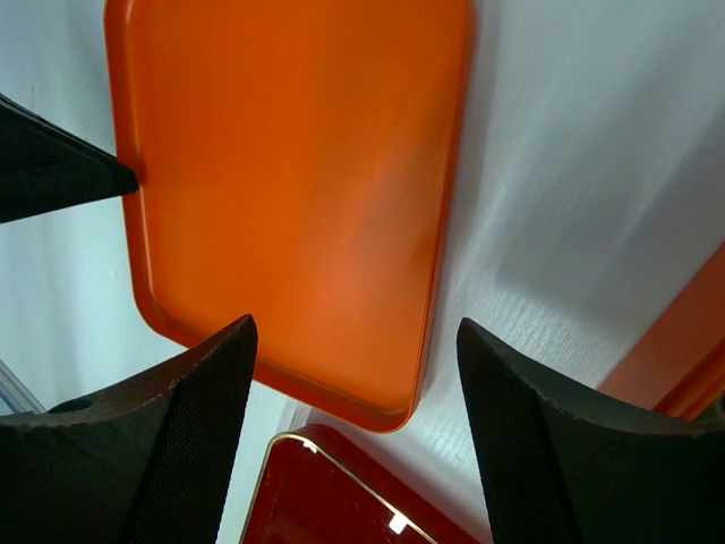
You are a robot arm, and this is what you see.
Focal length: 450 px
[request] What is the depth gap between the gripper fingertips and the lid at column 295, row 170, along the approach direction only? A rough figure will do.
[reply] 8cm more.
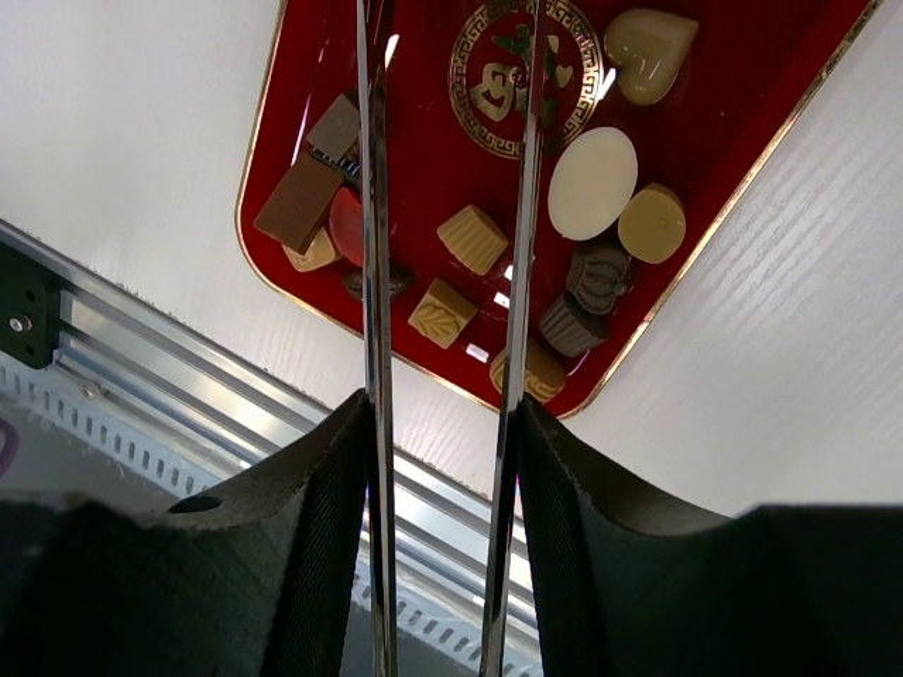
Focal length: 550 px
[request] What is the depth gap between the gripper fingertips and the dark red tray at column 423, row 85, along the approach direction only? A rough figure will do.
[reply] 12cm more.
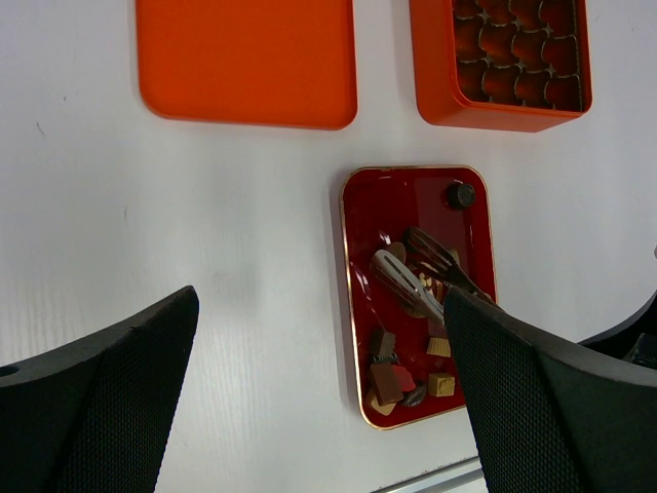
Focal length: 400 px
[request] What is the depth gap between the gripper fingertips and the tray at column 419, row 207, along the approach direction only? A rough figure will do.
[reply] 21cm more.
